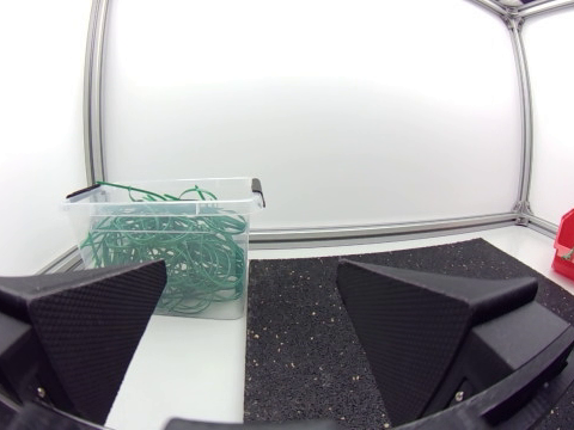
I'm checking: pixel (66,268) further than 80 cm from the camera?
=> Nope.
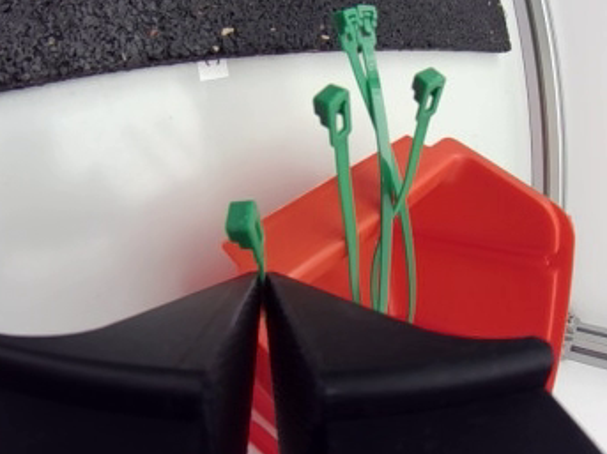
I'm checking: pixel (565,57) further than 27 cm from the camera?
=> Yep.
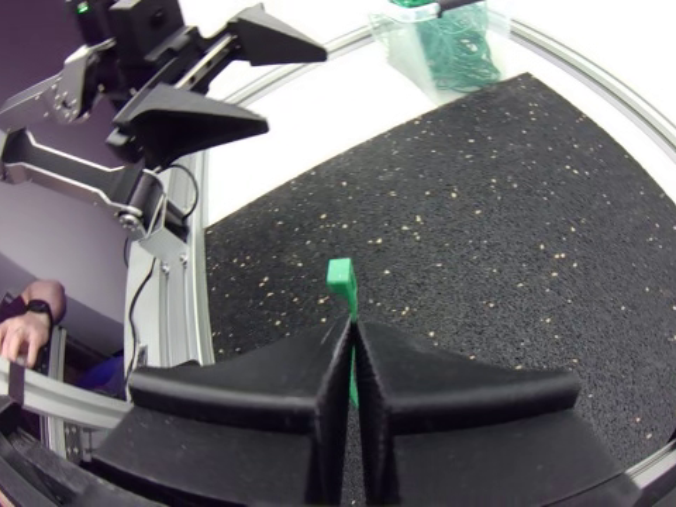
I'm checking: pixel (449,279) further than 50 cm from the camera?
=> Nope.
